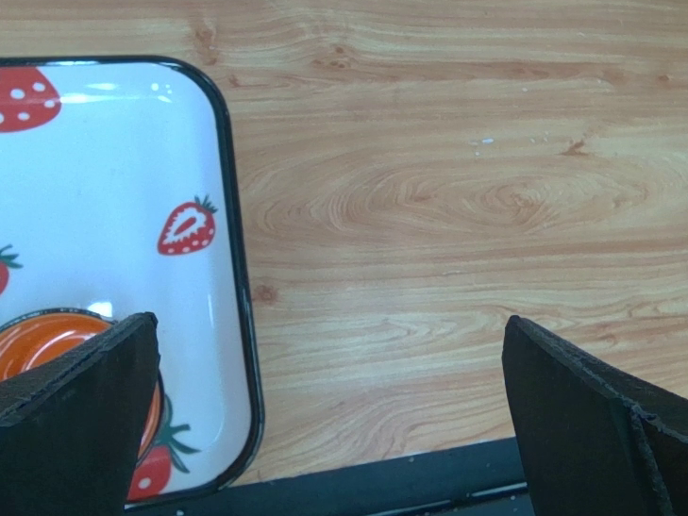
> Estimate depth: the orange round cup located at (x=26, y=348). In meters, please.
0.267m
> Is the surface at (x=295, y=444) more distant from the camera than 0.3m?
Yes
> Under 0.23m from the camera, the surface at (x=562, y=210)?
No
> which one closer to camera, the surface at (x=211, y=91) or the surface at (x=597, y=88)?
The surface at (x=211, y=91)
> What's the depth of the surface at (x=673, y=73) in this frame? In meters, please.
0.505m
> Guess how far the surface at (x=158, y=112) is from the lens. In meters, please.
0.380m
